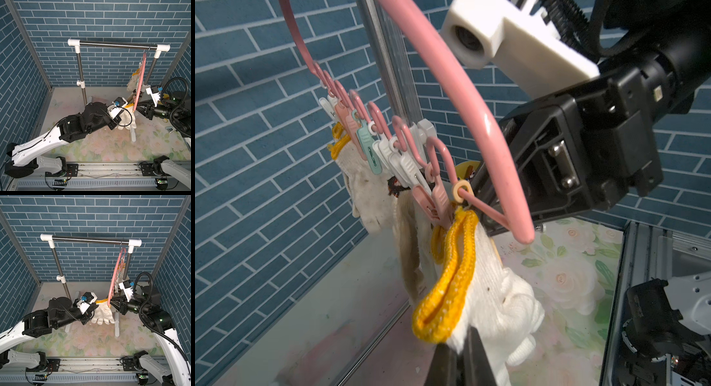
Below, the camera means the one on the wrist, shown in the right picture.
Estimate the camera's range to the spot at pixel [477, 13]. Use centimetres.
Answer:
10.9cm
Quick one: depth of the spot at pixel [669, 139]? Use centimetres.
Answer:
45.5cm
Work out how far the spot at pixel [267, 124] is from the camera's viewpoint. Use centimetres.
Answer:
49.7cm
